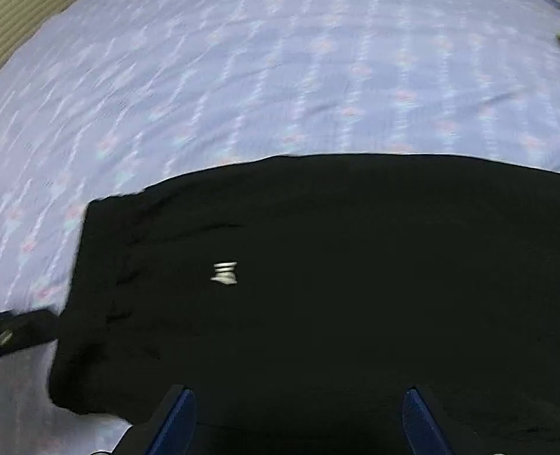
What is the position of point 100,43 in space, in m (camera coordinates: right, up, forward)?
(-0.317, 0.341, 0.525)

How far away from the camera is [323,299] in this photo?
0.219 m

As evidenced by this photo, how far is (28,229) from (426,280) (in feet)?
1.192

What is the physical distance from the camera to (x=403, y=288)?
8.69 inches

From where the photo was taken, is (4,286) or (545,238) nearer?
(545,238)

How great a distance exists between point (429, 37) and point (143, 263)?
18.22 inches

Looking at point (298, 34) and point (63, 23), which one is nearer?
point (298, 34)

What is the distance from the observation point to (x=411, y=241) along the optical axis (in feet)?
0.786

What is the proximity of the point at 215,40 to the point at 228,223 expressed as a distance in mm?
332

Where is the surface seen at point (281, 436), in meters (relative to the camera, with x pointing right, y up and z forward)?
(0.000, -0.114, 0.174)

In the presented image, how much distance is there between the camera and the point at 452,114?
1.091 feet

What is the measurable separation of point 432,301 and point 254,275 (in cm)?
11.8

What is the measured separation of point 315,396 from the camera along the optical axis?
186 mm

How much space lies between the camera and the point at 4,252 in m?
0.292

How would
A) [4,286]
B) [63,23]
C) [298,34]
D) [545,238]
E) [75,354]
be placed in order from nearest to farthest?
[75,354]
[545,238]
[4,286]
[298,34]
[63,23]

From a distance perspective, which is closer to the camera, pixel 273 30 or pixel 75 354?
pixel 75 354

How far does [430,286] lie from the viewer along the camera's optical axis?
22.1 cm

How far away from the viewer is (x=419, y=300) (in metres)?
0.216

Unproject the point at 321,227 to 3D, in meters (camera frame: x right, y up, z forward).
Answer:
(0.028, 0.000, 0.247)

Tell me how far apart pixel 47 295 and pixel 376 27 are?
0.507 meters

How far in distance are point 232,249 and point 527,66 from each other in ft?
1.630

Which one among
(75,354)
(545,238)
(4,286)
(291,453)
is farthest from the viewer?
(4,286)

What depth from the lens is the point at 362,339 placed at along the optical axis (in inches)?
8.04
